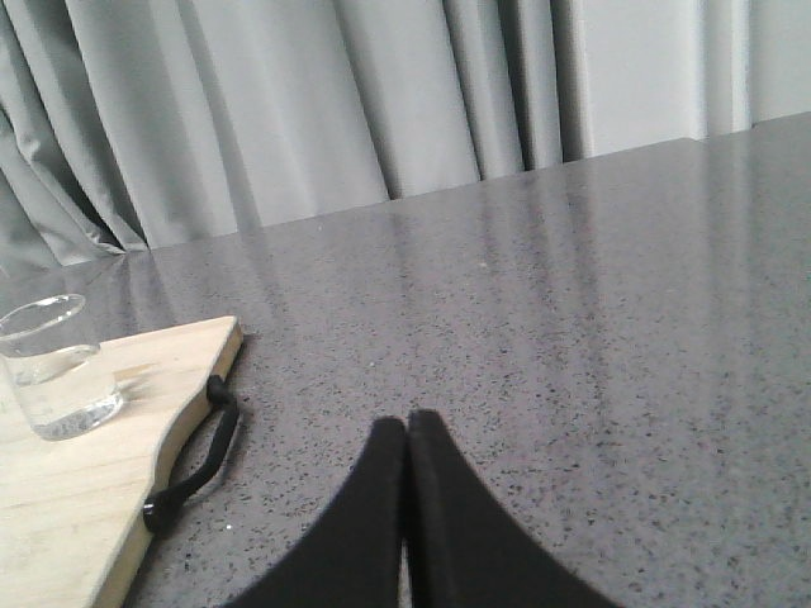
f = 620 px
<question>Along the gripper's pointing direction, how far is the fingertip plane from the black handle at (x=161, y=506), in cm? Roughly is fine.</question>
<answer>11</answer>
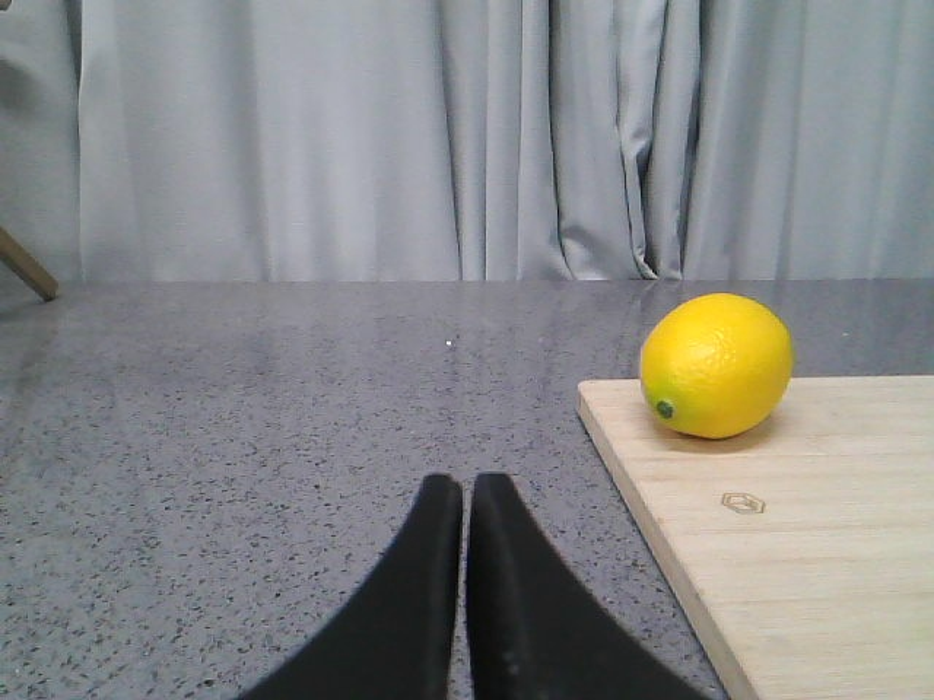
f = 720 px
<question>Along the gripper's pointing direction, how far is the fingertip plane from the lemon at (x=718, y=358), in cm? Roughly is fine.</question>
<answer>20</answer>
